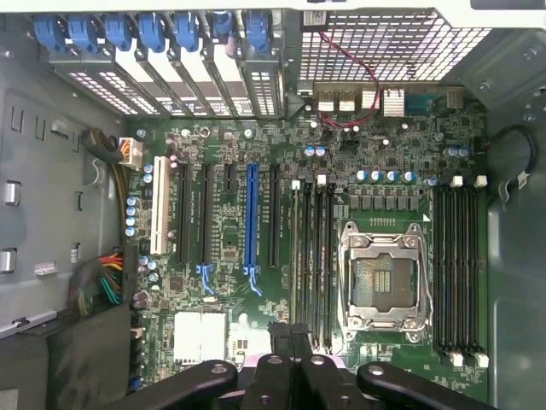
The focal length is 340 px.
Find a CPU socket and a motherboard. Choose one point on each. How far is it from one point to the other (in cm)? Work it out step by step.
CPU socket: at (384, 281), depth ≈ 29.2 cm
Motherboard: at (347, 232), depth ≈ 29.7 cm
Difference across the image ≈ 5.2 cm
Depth difference = 29.7 − 29.2 = 0.5 cm
Distance = √(difference across the image² + depth difference²) = √(5.2² + 0.5²) = 5.2 cm
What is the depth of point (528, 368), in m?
0.243
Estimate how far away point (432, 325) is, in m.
0.289
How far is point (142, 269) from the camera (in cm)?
29.6
